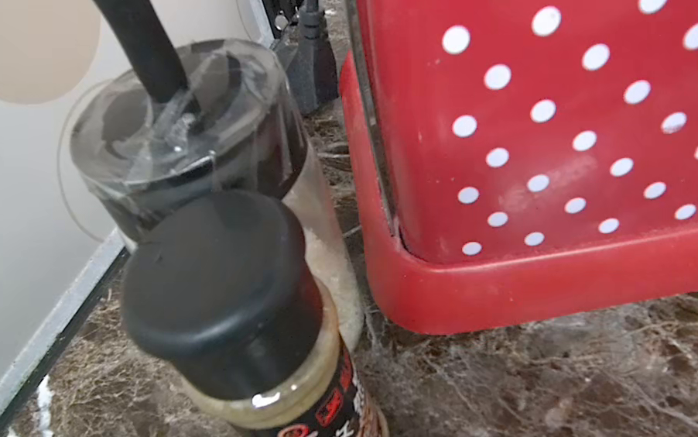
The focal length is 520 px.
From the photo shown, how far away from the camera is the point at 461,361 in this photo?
197mm

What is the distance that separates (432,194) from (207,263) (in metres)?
0.074

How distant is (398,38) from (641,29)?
0.187ft

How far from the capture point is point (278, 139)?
139 mm

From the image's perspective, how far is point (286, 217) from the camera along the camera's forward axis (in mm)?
114

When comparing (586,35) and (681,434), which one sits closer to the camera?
(586,35)

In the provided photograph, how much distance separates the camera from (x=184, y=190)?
12.8cm

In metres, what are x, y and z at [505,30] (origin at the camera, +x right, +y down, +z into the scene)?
(0.037, -0.041, 0.120)

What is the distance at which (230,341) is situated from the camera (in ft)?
0.333

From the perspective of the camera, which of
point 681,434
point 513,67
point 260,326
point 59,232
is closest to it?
point 260,326

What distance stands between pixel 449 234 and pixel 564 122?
0.160 ft

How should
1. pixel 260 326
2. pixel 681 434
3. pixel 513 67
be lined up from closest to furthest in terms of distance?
pixel 260 326 → pixel 513 67 → pixel 681 434

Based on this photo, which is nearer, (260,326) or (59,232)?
(260,326)

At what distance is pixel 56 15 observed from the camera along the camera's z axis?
12.00 inches

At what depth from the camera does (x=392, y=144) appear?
150mm

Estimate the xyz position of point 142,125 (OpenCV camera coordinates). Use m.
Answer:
(-0.053, -0.022, 0.138)

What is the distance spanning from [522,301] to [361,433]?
0.233 feet

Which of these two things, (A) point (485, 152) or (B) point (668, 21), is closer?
(B) point (668, 21)

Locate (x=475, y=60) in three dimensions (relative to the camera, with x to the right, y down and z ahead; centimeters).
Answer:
(3.1, -3.6, 12.5)

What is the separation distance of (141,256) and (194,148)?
0.095ft

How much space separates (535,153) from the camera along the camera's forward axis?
144mm

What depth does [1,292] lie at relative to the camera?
29.2cm
